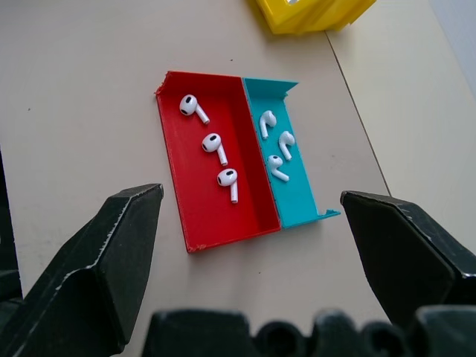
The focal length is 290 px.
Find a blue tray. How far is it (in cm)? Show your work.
Location: (294, 190)
Edges: (272, 79), (310, 221)
Size in pixels = √((310 - 272)² + (221 - 79)²) = 147 px
True size ≈ 14.7 cm
Depth = focal length × true size / size in pixels = 290 × 14.7 / 147 = 29.0 cm
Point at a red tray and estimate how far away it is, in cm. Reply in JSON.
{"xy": [176, 171], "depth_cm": 24.4}
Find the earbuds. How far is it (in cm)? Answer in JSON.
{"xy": [219, 147], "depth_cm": 26.4}
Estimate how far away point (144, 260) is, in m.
0.083
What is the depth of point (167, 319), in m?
0.051
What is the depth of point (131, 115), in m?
0.242
